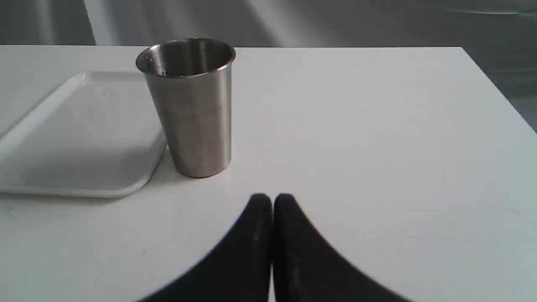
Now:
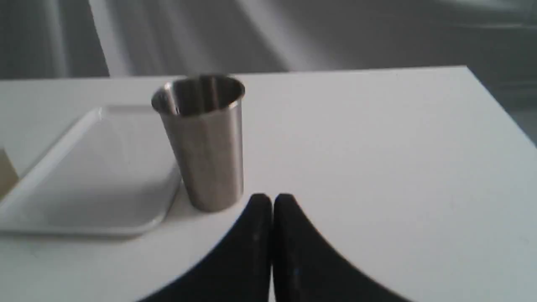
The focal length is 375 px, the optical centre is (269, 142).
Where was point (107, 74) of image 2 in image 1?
[93, 44]
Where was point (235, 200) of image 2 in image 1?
[223, 168]
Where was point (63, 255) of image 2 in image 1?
[41, 215]
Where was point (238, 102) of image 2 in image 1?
[228, 65]
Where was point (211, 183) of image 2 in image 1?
[197, 149]
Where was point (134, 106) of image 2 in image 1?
[120, 73]
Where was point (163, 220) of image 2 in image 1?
[146, 184]
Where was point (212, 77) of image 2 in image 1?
[201, 40]
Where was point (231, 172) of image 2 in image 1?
[218, 138]
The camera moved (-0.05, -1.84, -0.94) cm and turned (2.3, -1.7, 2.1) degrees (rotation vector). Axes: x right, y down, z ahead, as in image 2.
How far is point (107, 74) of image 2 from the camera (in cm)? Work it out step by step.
In image 1: (93, 44)
Lens distortion: small
Corrected for the turn = (93, 44) rotated by (-2.3, 1.7, -2.1) degrees = (105, 67)
Shift in y = 67 - 74 = -7 px, too small to triangulate
Estimated depth ≈ 118.3 cm
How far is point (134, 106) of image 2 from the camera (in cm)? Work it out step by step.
In image 1: (120, 73)
Lens distortion: small
Corrected for the turn = (120, 73) rotated by (-2.3, 1.7, -2.1) degrees = (132, 94)
Shift in y = 94 - 106 = -12 px
Pixels from centre = 94 - 142 = -48 px
Depth = (focal length × move down - pixels from centre × move ahead) / shift = (375 × (-1.84) - (-48) × (-0.94)) / (-12) = (-690 - 45.12) / (-12) = -735.12 / (-12) = 61.3 cm
